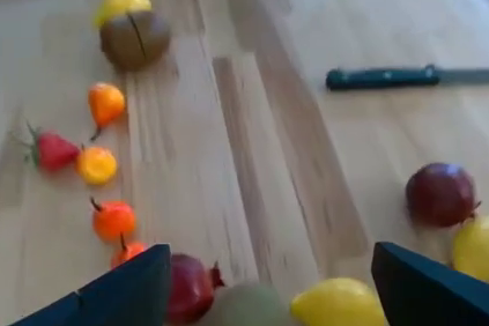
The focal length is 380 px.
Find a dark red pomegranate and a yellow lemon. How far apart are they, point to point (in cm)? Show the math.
Dark red pomegranate: pixel (439, 187), depth ≈ 26.6 cm
Yellow lemon: pixel (124, 1), depth ≈ 36.4 cm
Difference across the image ≈ 31.6 cm
Depth difference = 36.4 - 26.6 = 9.8 cm
Straight-line distance = √(difference across the image² + depth difference²) = √(31.6² + 9.8²) = 33.1 cm
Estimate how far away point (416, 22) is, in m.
0.399
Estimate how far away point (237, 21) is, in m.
0.410
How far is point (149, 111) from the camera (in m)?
0.355
